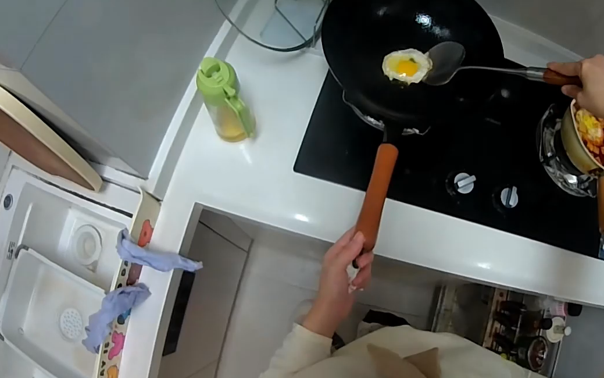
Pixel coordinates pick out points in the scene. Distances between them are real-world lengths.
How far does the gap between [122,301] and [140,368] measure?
0.456ft

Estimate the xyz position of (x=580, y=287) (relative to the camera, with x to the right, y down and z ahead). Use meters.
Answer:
(0.569, 0.207, 0.554)

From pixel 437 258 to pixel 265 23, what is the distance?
60.2 centimetres

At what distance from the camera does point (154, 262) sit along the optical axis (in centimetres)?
55.0

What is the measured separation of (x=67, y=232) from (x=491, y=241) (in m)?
1.000

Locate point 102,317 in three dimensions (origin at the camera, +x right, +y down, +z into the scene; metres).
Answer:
(-0.326, 0.198, 0.480)

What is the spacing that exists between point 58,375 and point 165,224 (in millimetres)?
514

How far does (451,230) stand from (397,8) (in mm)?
415

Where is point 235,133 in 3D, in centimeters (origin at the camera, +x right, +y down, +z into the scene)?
(-12.1, -9.8, 63.1)

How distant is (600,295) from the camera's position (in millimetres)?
552

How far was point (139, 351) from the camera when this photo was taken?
0.545 m

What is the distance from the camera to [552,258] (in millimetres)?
566

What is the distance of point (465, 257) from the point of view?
581mm

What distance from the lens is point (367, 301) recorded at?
131.7 cm

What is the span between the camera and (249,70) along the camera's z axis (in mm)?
718

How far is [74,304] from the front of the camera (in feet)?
2.322

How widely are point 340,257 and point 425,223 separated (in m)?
0.234

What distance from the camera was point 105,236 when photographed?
0.817 m
